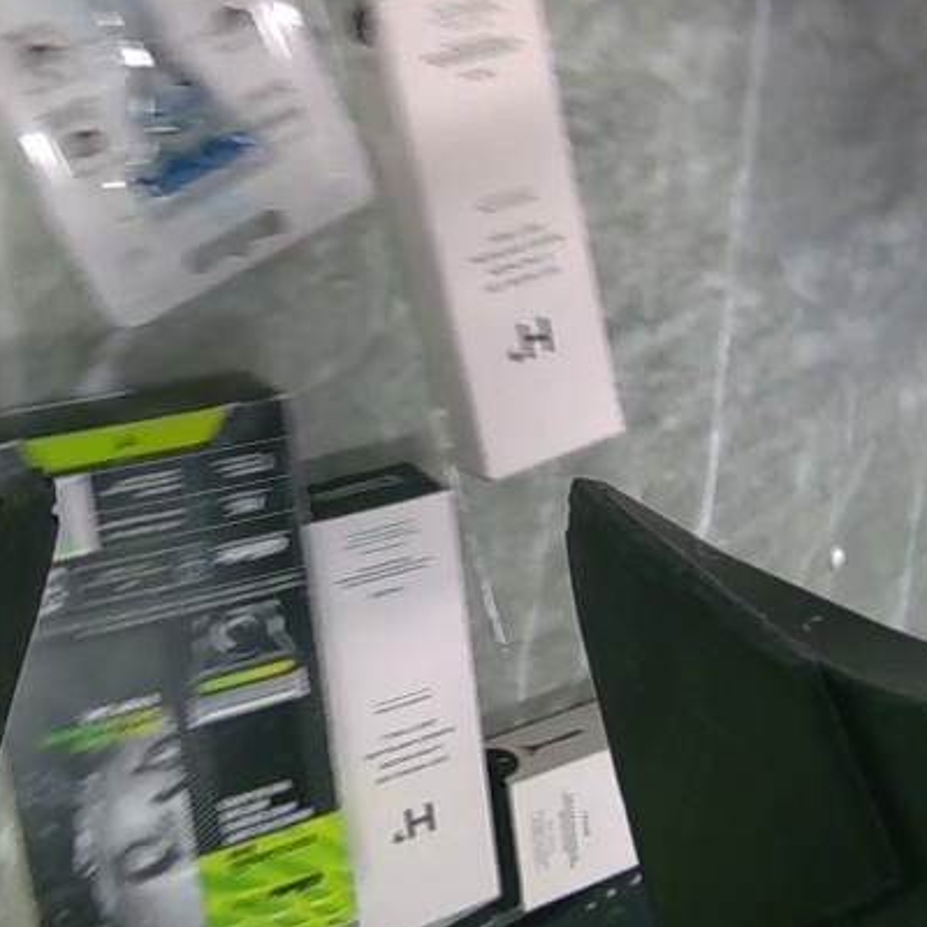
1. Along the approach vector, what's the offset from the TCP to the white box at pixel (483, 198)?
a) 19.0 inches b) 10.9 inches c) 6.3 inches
c
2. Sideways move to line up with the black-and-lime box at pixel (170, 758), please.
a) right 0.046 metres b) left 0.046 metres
b
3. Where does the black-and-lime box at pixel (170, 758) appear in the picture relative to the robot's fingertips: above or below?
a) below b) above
a
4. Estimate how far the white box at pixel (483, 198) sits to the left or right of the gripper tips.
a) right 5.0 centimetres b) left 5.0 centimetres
a
